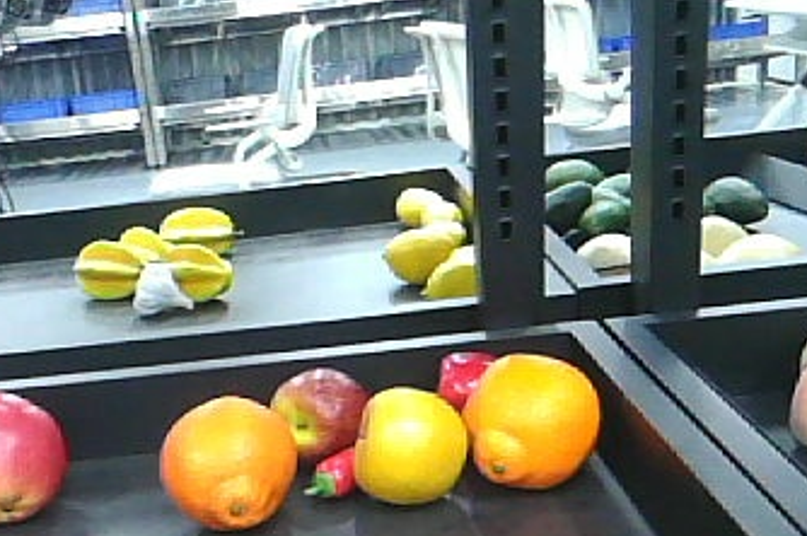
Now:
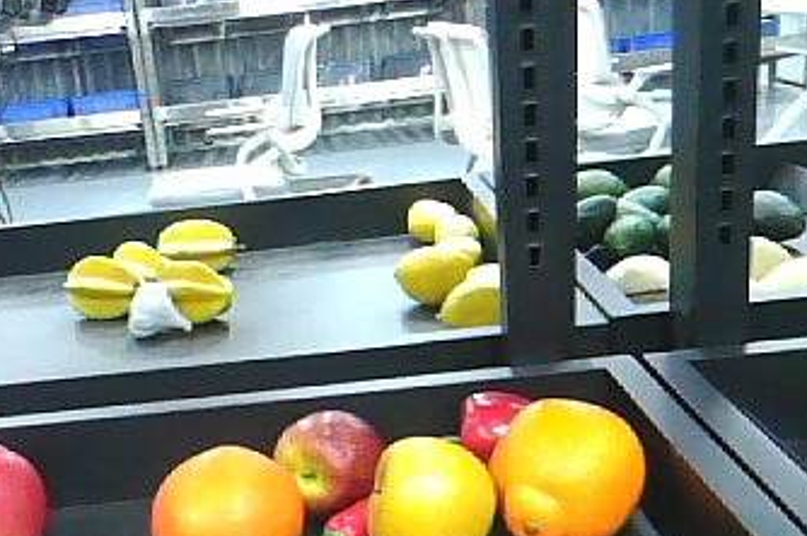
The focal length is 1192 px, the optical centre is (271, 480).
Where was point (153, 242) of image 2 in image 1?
[156, 228]
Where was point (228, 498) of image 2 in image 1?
[229, 440]
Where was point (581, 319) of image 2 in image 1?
[550, 290]
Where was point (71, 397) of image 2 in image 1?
[84, 362]
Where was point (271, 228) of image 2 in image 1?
[268, 215]
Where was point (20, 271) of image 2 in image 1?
[30, 257]
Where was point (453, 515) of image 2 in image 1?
[429, 455]
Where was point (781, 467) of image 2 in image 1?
[716, 408]
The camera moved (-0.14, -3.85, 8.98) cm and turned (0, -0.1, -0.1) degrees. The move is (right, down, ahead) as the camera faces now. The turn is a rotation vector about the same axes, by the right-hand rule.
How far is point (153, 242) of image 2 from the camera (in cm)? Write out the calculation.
Same point in image 1: (156, 228)
Lens distortion: small
Corrected for the turn = (156, 228) rotated by (0, 0.1, 0.1) degrees = (159, 228)
Shift in y = 228 − 242 = -14 px
Pixels from centre = 228 − 480 = -252 px
Depth = (focal length × move down − pixels from centre × move ahead) / shift = (1192 × (-3.85) − (-252) × 8.98) / (-14) = (-4589.2 − (-2262.96)) / (-14) = -2326.24 / (-14) = 166.2 cm
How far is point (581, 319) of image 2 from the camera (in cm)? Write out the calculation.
Same point in image 1: (550, 290)
Lens distortion: small
Corrected for the turn = (550, 290) rotated by (0, 0.1, 0.1) degrees = (553, 290)
Shift in y = 290 − 319 = -29 px
Pixels from centre = 290 − 480 = -190 px
Depth = (focal length × move down − pixels from centre × move ahead) / shift = (1192 × (-3.85) − (-190) × 8.98) / (-29) = (-4589.2 − (-1706.2)) / (-29) = -2883 / (-29) = 99.4 cm
